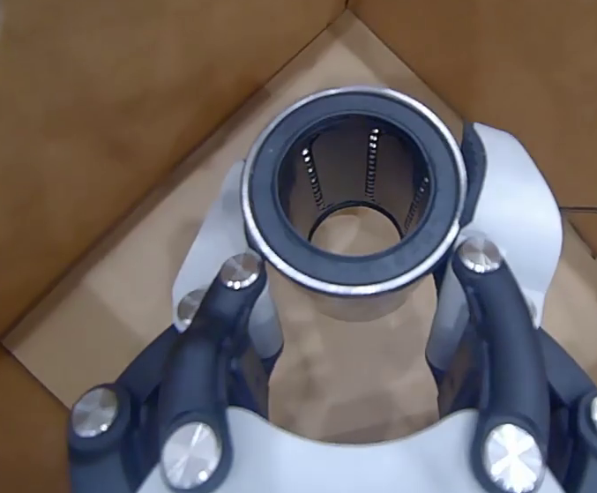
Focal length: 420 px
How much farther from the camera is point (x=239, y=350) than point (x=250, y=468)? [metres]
0.021 metres.
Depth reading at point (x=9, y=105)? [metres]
0.087 metres.
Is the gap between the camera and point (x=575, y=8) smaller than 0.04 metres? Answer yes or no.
no
